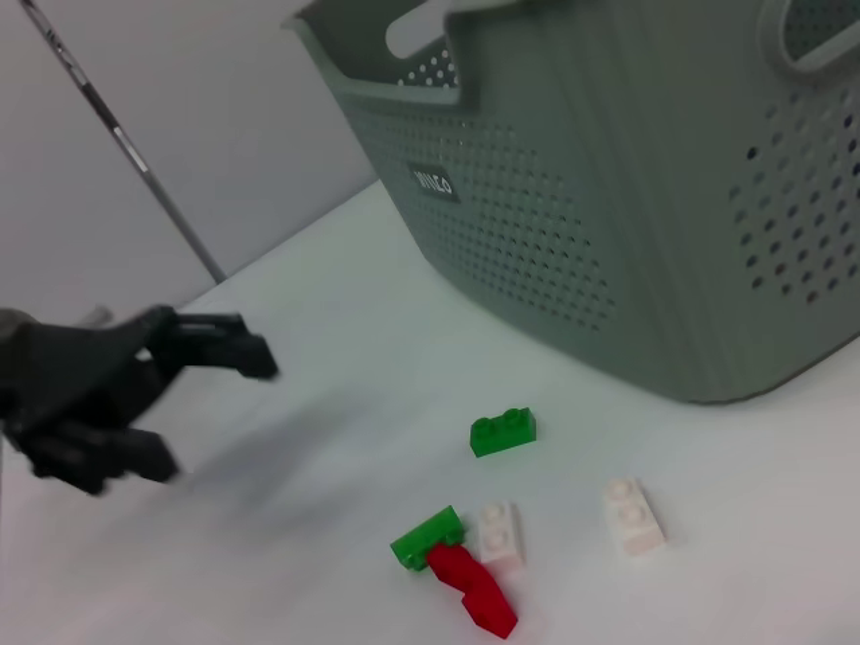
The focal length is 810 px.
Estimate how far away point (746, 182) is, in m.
0.293
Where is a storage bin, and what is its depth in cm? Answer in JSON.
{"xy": [628, 174], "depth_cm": 28.9}
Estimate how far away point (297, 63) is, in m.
0.784
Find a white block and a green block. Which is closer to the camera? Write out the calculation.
White block: pixel (637, 534), depth ≈ 30.9 cm
Green block: pixel (444, 527), depth ≈ 35.3 cm
Compare the depths: 30.9 < 35.3
Answer: white block
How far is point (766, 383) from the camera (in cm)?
34.3
